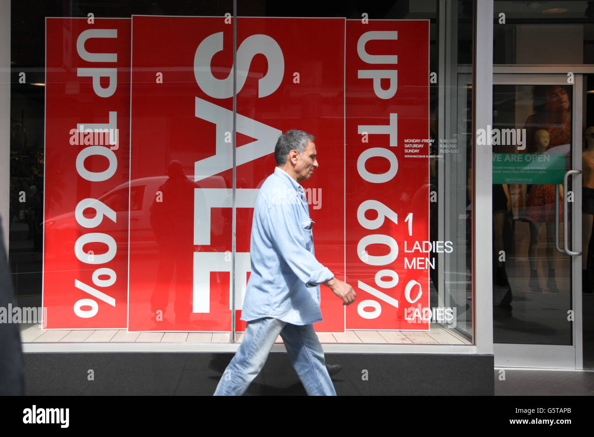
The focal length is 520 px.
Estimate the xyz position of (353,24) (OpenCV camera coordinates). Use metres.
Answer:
(0.49, -1.69, 4.54)

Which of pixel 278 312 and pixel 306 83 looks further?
pixel 306 83

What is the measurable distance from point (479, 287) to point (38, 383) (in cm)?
356

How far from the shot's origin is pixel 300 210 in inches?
125

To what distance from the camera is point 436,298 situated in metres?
4.55

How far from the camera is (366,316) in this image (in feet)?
15.1

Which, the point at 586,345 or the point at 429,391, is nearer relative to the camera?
the point at 429,391

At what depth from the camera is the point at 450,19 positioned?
442 centimetres

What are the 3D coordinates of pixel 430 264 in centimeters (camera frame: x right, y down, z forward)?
(117, 40, 458)

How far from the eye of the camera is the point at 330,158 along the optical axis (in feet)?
15.0

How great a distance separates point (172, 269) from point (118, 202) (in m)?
0.75

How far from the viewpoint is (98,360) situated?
4.16 meters

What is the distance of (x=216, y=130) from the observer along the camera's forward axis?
450 centimetres

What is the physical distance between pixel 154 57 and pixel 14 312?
10.2 ft

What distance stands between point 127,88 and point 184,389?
258 centimetres

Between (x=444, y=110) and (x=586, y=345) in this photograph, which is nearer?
(x=444, y=110)

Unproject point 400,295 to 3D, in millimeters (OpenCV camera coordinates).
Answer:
(910, 677, 4594)

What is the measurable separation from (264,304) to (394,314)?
5.92ft

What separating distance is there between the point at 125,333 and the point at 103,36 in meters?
2.55

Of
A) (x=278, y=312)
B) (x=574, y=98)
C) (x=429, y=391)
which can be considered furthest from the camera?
(x=574, y=98)

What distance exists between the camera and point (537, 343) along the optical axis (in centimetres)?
500

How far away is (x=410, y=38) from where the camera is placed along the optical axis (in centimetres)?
454

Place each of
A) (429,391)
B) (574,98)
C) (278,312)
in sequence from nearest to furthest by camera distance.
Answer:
(278,312)
(429,391)
(574,98)
